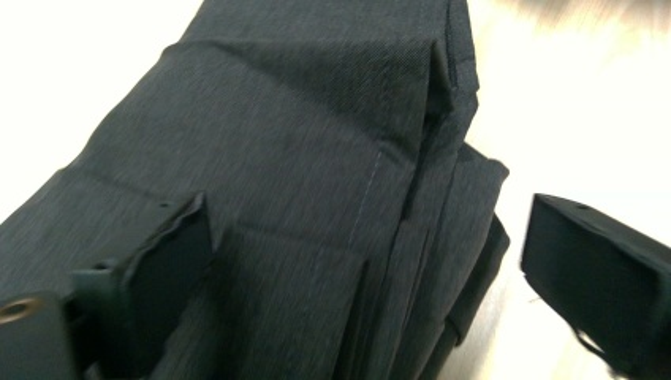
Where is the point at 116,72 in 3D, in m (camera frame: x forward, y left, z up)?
(0.194, 0.125, 0.067)

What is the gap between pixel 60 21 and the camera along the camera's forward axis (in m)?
0.212

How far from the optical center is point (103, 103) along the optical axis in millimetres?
186

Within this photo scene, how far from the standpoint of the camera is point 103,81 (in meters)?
0.192

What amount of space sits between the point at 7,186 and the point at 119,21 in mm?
113

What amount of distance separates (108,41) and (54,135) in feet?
0.214

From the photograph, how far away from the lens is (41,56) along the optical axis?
0.202 meters

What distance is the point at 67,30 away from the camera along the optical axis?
0.208 meters

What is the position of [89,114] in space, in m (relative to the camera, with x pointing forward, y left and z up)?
(0.184, 0.133, 0.041)

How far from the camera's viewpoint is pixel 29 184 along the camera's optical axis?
16.9 centimetres

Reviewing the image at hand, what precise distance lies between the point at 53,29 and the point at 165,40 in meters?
0.074

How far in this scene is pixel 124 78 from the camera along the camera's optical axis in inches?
7.56

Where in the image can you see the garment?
[317, 159]

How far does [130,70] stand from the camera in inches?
7.64
